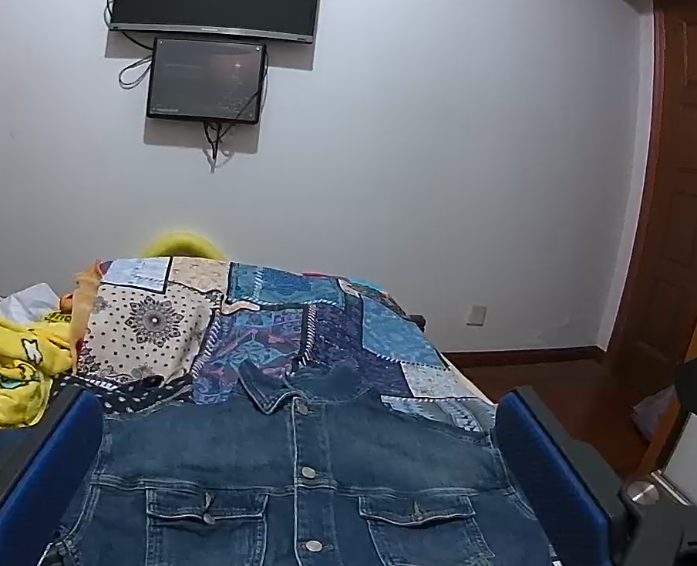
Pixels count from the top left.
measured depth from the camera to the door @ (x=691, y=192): 1.7 m
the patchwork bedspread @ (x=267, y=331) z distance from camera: 0.9 m
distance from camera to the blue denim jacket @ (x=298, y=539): 0.4 m
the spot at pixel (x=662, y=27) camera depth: 1.8 m
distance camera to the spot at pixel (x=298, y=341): 0.8 m
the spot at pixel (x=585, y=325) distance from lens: 2.3 m
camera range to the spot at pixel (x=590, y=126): 2.0 m
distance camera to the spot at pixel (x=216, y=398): 0.7 m
